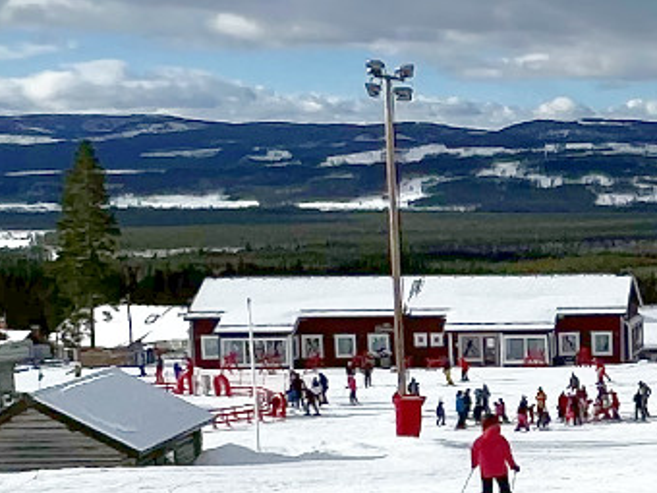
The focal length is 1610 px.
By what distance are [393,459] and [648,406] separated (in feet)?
38.5

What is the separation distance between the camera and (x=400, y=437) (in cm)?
2989

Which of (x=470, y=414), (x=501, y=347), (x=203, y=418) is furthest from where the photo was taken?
(x=501, y=347)

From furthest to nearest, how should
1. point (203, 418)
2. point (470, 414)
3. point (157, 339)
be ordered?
point (157, 339) > point (470, 414) > point (203, 418)

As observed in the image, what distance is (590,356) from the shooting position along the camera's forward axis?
56.7 m

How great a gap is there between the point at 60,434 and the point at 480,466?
12.2 meters

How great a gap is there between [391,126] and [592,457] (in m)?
10.5

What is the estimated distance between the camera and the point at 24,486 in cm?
2269

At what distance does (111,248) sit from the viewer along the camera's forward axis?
66.5m

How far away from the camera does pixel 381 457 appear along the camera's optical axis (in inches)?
1041

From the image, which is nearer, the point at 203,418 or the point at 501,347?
the point at 203,418

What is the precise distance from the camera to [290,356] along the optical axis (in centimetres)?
5938

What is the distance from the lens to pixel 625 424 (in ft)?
107

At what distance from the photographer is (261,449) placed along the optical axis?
2897 centimetres

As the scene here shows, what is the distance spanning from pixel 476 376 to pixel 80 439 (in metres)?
24.3

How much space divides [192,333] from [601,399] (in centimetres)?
2799

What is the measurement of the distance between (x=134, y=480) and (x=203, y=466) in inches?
113

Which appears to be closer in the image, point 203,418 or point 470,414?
point 203,418

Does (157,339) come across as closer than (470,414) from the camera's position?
No

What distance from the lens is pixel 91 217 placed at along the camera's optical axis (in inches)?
2599

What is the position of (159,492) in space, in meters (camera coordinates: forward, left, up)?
(21.31, 2.03, -3.08)

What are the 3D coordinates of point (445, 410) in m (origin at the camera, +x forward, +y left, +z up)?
(37.09, -2.64, -3.73)

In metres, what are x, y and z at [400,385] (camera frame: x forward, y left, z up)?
(32.54, -1.45, -2.76)
